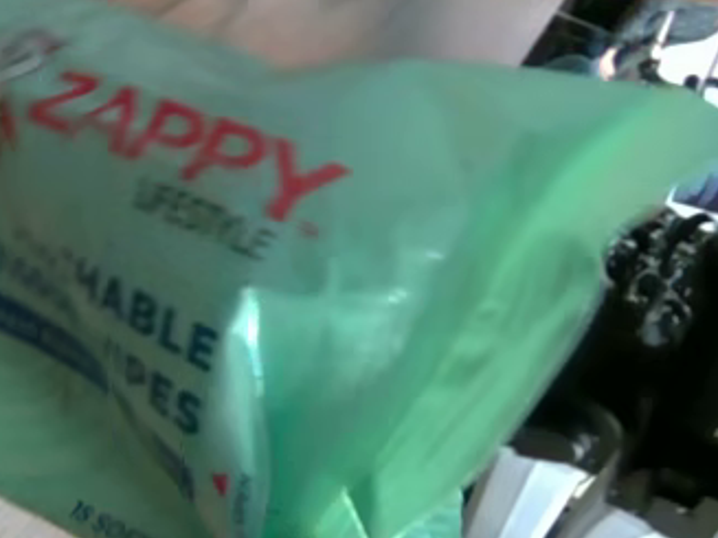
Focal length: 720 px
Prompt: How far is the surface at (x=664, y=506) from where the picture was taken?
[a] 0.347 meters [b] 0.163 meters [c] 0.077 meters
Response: [a] 0.347 meters

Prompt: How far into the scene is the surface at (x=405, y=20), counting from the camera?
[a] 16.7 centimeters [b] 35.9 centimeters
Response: [b] 35.9 centimeters

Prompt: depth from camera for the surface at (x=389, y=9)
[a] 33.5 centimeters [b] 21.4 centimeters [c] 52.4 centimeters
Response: [a] 33.5 centimeters

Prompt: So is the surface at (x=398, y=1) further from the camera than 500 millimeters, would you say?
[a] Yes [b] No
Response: [b] No

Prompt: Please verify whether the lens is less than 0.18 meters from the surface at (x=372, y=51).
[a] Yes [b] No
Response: [b] No

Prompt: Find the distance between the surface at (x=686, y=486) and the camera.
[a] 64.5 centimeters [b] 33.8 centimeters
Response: [b] 33.8 centimeters

